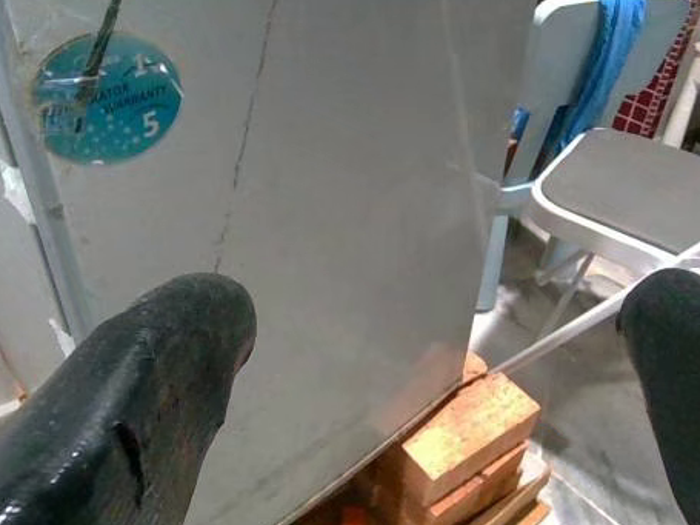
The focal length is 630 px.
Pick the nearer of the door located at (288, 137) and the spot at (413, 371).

door located at (288, 137)

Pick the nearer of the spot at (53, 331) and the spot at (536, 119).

spot at (53, 331)

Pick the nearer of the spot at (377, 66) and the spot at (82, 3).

spot at (82, 3)

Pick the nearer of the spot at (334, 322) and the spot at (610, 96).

spot at (334, 322)

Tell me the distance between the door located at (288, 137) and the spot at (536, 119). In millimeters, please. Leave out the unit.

757

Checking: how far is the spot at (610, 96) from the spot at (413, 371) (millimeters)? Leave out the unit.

681

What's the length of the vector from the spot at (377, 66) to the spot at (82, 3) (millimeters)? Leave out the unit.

206

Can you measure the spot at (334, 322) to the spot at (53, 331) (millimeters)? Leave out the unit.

221

